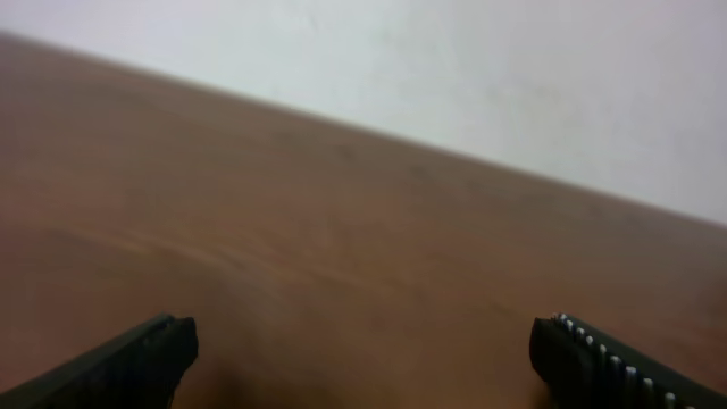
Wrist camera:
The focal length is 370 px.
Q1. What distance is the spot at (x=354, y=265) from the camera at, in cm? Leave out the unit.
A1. 35.4

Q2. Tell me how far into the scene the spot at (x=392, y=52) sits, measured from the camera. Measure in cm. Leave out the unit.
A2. 54.7

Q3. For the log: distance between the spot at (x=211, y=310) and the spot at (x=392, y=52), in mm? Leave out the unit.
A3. 439

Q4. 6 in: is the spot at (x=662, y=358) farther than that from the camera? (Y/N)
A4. Y

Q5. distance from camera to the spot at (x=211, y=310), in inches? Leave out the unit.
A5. 10.6

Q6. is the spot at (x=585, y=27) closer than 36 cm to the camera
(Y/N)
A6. N

